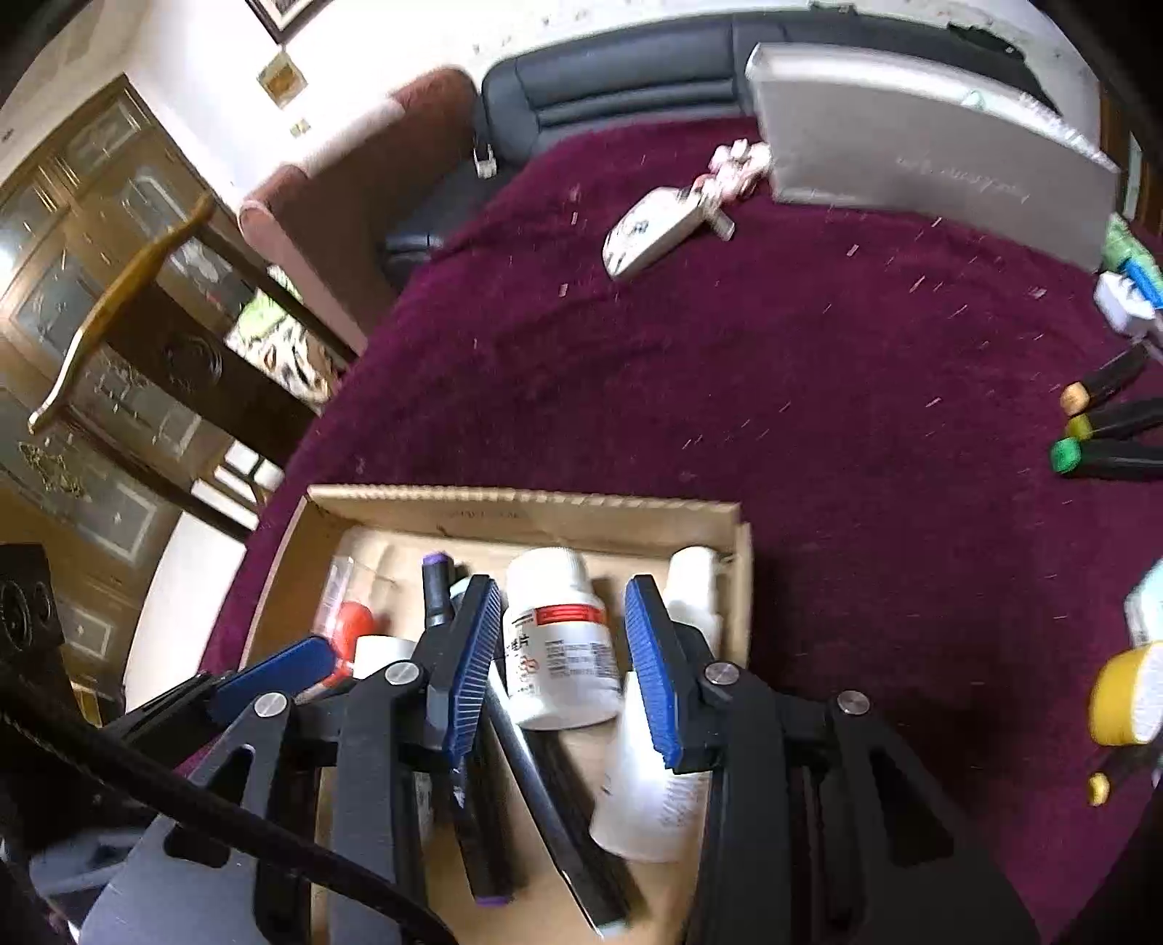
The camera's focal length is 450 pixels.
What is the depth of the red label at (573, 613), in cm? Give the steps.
Real size ≈ 2.1 cm
Edge pixels: (534, 615), (603, 613)
Size in pixels = √((603 - 534)² + (615 - 613)²) = 69 px
Depth = focal length × real size / size in pixels = 450 × 2.1 / 69 = 13.7 cm
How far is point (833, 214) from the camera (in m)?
0.21
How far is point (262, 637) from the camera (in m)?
0.16
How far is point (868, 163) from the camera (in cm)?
17.5
